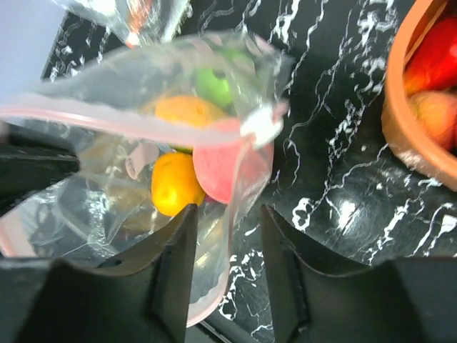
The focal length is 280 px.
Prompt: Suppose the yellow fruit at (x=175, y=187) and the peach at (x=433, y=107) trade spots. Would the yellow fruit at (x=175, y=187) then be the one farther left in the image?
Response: no

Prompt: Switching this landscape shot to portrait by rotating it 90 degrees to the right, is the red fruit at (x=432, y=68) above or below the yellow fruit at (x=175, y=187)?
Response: below

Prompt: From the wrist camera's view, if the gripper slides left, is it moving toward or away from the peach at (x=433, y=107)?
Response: away from

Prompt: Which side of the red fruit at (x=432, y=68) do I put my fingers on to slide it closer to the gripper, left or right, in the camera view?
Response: right

